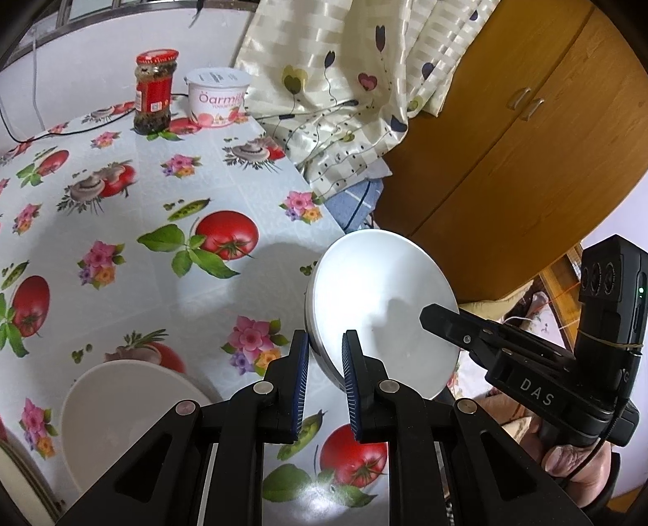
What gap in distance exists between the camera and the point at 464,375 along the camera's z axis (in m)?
0.64

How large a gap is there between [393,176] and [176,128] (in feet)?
2.67

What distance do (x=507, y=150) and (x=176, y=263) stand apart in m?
0.86

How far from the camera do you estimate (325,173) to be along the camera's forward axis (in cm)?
54.2

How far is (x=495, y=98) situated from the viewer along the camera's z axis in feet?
1.75

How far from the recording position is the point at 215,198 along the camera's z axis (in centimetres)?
27.5

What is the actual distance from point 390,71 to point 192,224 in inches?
17.99

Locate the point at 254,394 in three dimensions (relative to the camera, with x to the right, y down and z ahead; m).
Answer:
(-0.023, 0.043, 0.073)

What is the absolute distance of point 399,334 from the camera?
0.592 ft

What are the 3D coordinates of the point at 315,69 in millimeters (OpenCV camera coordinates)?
(-16, -412, 428)

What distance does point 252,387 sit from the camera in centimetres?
7.7

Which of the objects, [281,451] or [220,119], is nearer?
[281,451]

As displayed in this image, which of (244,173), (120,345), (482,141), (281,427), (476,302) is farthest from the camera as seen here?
(476,302)

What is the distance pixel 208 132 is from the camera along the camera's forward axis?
1.129ft

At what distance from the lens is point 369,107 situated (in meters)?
0.51

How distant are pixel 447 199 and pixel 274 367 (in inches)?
34.65

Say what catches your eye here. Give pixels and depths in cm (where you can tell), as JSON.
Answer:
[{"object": "flowery table", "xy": [137, 181], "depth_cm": 24.4}, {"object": "white plate", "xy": [387, 297], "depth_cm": 18.7}, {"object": "white bowl", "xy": [130, 409]}]

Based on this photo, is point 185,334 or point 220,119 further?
point 220,119
